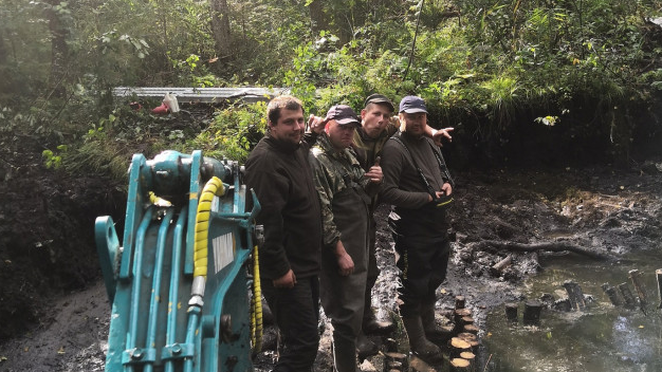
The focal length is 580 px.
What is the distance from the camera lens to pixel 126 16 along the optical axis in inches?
447

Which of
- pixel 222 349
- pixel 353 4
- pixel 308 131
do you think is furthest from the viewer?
pixel 353 4

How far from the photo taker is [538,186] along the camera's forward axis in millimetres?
8753

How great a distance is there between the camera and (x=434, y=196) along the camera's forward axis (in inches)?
184

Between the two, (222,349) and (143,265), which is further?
(222,349)

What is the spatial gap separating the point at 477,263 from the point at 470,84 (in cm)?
302

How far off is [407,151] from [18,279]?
4.37 meters

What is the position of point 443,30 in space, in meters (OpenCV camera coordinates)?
(2.04, -2.82, 10.35)

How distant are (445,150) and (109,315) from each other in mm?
5159

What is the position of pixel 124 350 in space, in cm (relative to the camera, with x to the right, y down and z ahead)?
(-68, 54, 193)

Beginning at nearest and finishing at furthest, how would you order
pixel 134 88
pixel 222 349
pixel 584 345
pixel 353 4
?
pixel 222 349 < pixel 584 345 < pixel 134 88 < pixel 353 4

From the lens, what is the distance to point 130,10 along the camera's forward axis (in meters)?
11.5

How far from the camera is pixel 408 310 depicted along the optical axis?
4852 millimetres

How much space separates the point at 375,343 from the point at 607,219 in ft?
15.0

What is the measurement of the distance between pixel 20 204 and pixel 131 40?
2.77 m

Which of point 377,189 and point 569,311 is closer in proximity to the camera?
point 377,189

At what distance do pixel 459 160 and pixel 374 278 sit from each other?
4.06m

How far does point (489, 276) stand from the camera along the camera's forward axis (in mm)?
6760

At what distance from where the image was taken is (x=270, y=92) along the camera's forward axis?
848 centimetres

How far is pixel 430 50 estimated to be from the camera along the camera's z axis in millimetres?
9291

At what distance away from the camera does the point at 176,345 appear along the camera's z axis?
74.2 inches

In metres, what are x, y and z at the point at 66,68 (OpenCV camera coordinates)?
(-3.97, -1.77, 8.73)
